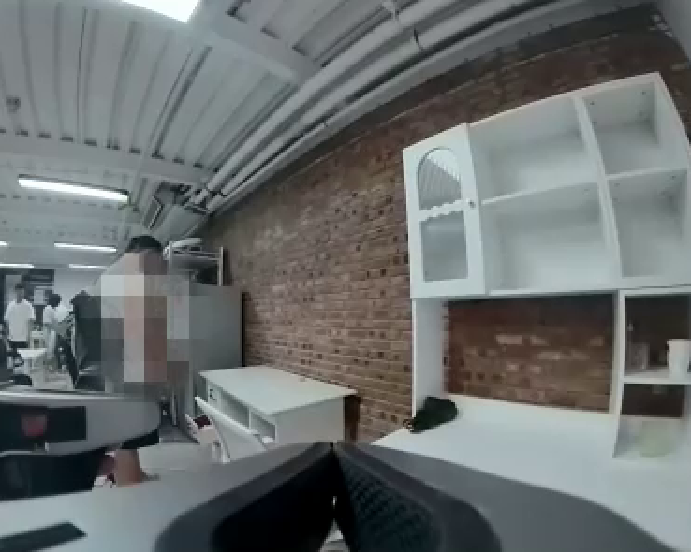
Tell me how far into the scene the point at <113, 135> sits, measured from the camera. (Unit: metres)
Answer:
2.10 metres
Can you tell me which is farther away, the point at <302, 204> or the point at <351, 414>?
Answer:
The point at <302, 204>
The point at <88, 195> or the point at <521, 148>, which one's closer?
Answer:
The point at <521, 148>
Tell me which of the point at <401, 315> and the point at <293, 156> is more distant from the lens.
Answer:
The point at <293, 156>
